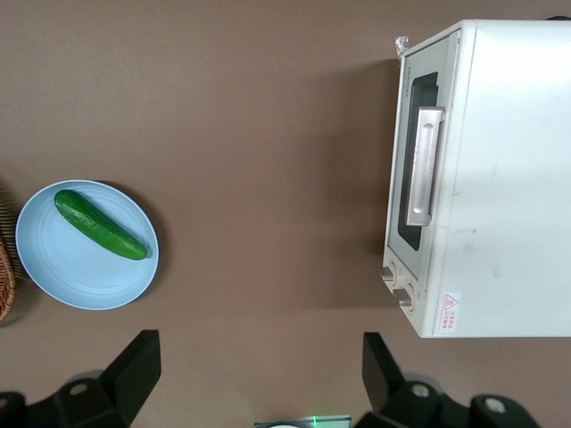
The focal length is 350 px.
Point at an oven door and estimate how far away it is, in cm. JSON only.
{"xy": [418, 174], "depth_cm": 38.4}
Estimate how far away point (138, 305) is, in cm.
61.6
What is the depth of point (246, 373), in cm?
66.6
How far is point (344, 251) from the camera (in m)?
0.609
